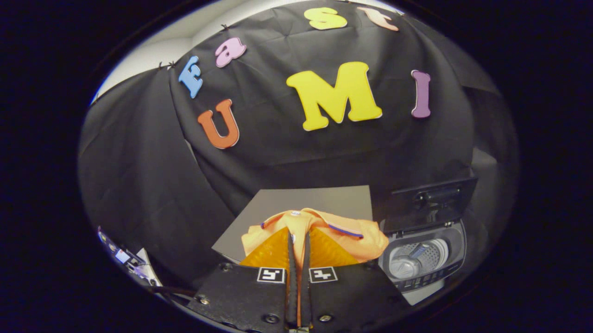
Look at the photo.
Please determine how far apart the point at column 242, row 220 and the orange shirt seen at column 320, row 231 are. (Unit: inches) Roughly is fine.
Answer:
14 in
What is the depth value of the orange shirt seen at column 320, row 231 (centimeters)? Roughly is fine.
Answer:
13 cm
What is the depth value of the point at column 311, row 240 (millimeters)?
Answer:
114 mm
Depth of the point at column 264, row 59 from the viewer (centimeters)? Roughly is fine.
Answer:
50 cm
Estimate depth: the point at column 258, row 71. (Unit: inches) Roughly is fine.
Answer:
21 in
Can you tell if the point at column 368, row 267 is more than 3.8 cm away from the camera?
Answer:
yes
